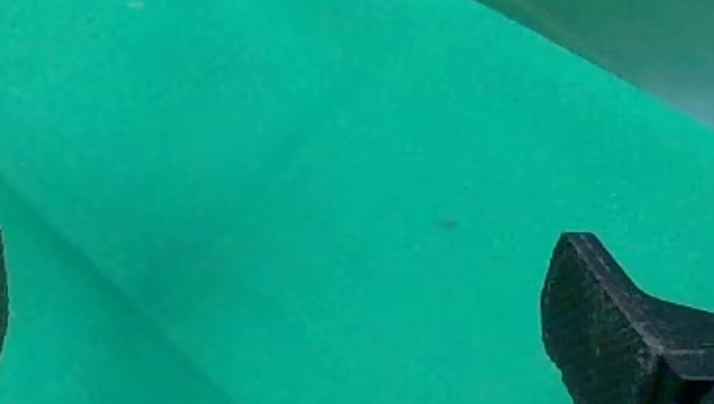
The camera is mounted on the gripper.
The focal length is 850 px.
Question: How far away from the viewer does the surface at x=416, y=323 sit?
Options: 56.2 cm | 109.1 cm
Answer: 56.2 cm

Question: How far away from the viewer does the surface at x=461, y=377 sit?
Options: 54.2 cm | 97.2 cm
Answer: 54.2 cm

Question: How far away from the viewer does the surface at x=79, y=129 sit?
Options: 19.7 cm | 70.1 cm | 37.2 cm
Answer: 70.1 cm

